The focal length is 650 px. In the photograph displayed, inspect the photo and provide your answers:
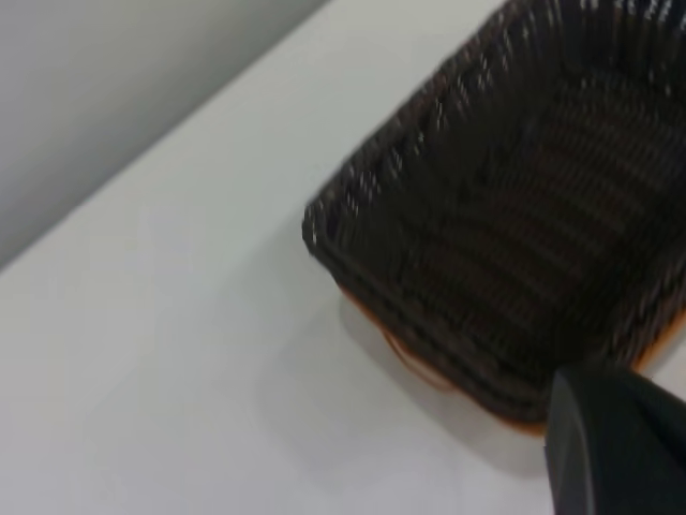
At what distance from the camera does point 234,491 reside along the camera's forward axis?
52.4 cm

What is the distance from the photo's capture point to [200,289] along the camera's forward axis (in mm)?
604

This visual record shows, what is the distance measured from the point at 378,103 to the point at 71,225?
13.30 inches

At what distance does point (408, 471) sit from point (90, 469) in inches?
11.15

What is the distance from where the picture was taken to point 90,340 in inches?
24.66

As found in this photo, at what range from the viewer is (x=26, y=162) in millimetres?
701

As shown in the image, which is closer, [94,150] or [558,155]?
[558,155]

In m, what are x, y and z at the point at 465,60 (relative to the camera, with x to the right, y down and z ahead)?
(0.089, -0.160, 0.512)

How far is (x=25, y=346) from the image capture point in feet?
2.12

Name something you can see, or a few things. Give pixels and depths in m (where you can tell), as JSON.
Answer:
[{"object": "brown basket", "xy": [414, 365]}, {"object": "black basket", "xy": [513, 205], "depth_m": 0.534}]

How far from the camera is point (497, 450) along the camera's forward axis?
1.541ft

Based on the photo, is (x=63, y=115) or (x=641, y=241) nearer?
(x=641, y=241)

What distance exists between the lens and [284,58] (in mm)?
691

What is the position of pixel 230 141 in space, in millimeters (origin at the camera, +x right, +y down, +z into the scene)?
(-121, -127, 667)

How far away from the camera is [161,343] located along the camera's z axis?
1.974ft

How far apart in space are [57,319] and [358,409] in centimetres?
32.6

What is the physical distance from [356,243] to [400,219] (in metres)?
0.05
